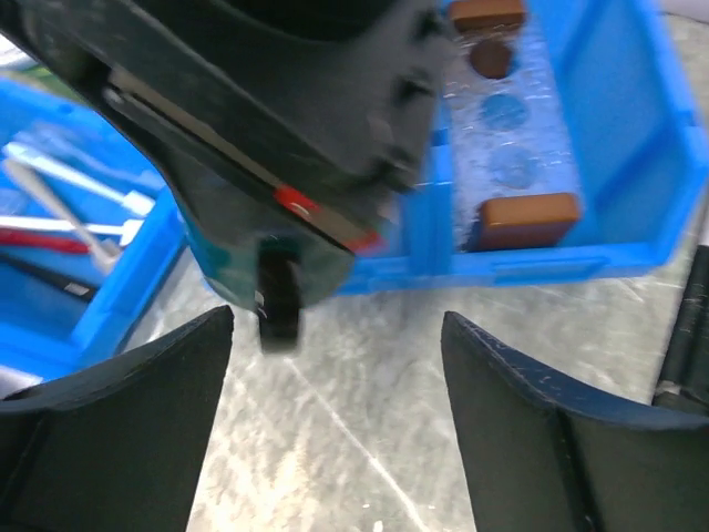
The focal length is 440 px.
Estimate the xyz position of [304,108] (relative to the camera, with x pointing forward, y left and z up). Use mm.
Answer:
(60, 7, 22)

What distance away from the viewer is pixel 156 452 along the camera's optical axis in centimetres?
9.3

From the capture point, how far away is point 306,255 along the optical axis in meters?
0.147

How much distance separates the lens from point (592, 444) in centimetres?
5.5

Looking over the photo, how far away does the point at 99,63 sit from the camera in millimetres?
83

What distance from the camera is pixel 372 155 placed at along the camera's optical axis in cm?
6.7

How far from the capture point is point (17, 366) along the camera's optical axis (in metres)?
0.261

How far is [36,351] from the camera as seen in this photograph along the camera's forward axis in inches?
10.52

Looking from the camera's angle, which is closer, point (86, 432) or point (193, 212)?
point (86, 432)

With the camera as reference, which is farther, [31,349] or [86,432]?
[31,349]

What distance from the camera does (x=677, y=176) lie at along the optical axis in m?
0.248

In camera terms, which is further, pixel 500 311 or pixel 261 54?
pixel 500 311

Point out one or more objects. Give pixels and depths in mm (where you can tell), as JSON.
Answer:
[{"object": "flat clear plastic tray", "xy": [507, 144]}, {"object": "angled blue bin", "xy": [576, 264], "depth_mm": 283}]

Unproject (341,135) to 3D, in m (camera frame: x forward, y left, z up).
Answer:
(0.064, 0.002, 0.020)

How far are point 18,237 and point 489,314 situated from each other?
0.397m

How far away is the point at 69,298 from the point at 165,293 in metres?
0.079

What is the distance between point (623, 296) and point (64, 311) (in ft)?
1.440

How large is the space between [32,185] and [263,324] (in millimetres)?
367
